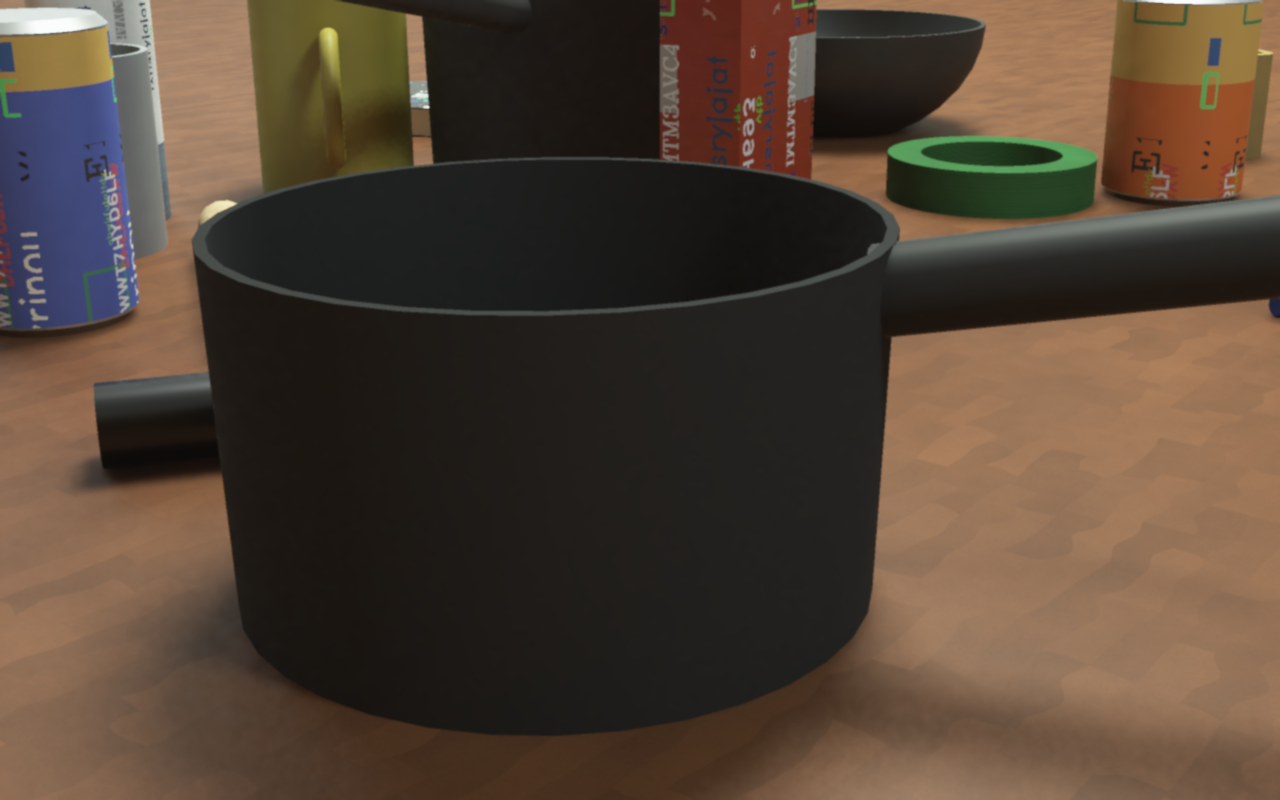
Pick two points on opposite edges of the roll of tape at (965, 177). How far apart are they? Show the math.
Actual span ≈ 10.9 cm
Edges: (886, 177), (1095, 177)
Span in the image = 1095 - 886 = 209 px
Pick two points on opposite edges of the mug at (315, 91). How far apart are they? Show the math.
Actual span ≈ 8.4 cm
Edges: (255, 97), (409, 84)
Span in the image = √((409 - 255)² + (97 - 84)²) = 155 px
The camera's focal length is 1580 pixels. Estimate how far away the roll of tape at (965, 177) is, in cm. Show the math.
Distance from the camera = focal length × actual span / span in the image = 1580 × 10.9 / 209 = 82.4 cm
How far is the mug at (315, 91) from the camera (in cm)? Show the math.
Distance from the camera = focal length × actual span / span in the image = 1580 × 8.4 / 155 = 85.6 cm
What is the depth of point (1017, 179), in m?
0.81
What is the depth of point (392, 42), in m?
0.86
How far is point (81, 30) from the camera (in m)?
0.60
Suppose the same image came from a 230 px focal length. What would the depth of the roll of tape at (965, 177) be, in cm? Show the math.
Distance from the camera = focal length × actual span / span in the image = 230 × 10.9 / 209 = 12.0 cm
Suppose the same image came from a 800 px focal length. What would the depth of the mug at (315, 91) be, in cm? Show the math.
Distance from the camera = focal length × actual span / span in the image = 800 × 8.4 / 155 = 43.4 cm
